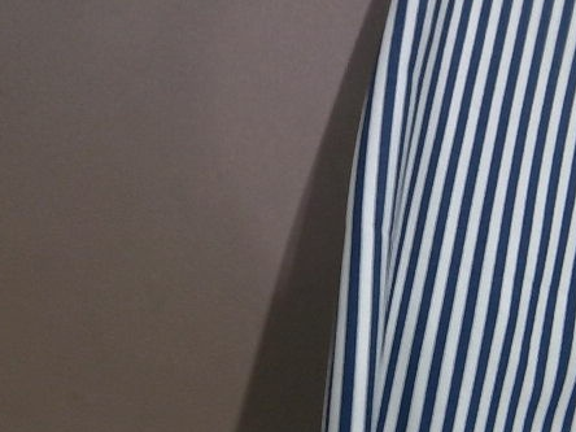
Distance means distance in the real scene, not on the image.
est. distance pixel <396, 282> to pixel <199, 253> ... 6.1cm.
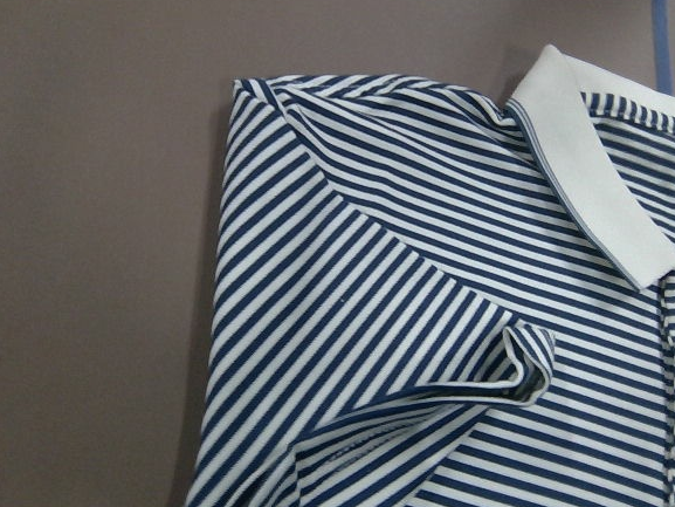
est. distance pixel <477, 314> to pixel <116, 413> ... 13.4cm.
